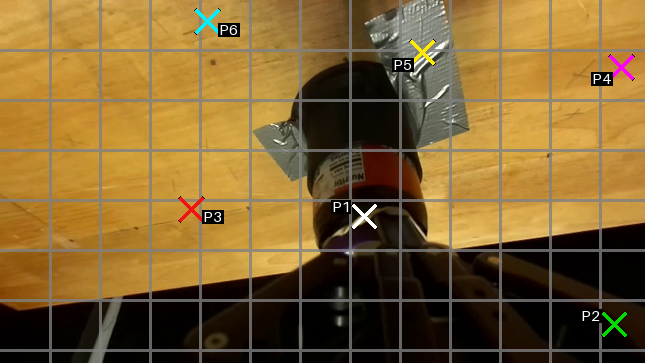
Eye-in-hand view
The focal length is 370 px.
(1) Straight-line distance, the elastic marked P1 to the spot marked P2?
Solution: roughly 11.2 centimetres
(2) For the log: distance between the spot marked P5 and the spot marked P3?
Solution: ~27.7 centimetres
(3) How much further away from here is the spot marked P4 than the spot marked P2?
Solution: Roughly 18.0 centimetres.
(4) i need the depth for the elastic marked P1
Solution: It's 19.0 centimetres away.
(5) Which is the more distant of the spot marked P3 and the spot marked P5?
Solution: The spot marked P3 is deeper.
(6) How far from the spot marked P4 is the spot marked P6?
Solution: I'd say 29.6 centimetres.
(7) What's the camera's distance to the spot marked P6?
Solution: It's about 23.6 centimetres away.
